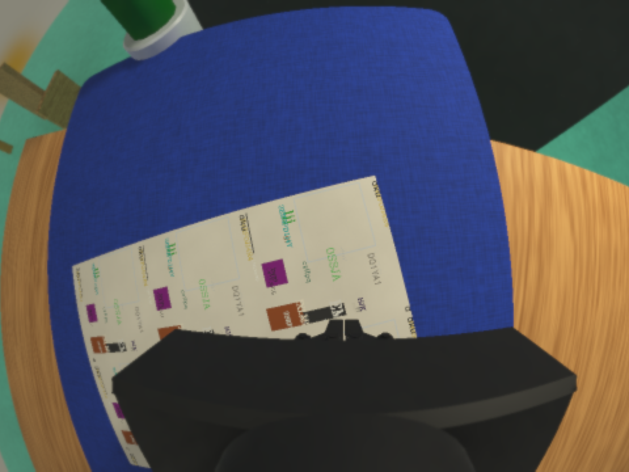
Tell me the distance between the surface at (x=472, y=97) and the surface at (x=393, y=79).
0.069 meters
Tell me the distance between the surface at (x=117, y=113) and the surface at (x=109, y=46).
2.468 meters
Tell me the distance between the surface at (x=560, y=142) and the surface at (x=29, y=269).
1.980 meters
